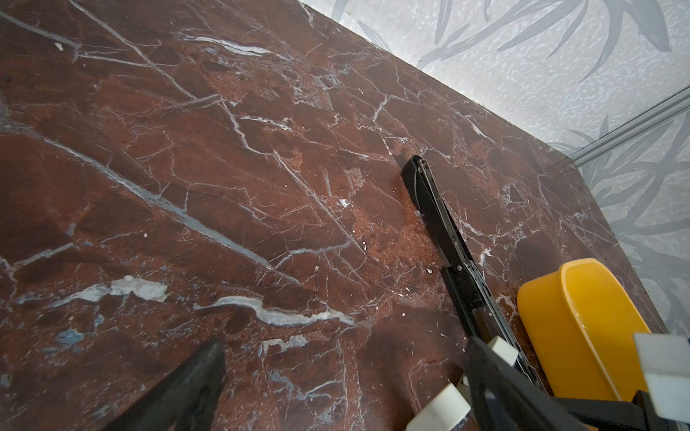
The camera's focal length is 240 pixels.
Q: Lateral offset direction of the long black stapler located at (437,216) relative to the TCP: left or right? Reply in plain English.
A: I'm going with right.
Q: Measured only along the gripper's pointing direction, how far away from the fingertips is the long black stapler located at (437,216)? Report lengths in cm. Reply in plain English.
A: The long black stapler located at (437,216) is 19.8 cm ahead.
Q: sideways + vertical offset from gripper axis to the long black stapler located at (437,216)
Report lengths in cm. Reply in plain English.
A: In the gripper frame, pointing the fingers straight at the long black stapler located at (437,216) calls for a shift of 11.6 cm right and 4.6 cm down.
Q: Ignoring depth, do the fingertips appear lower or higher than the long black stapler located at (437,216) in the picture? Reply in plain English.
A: In the picture, the fingertips appear lower than the long black stapler located at (437,216).
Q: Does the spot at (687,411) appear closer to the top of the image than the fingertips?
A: No.
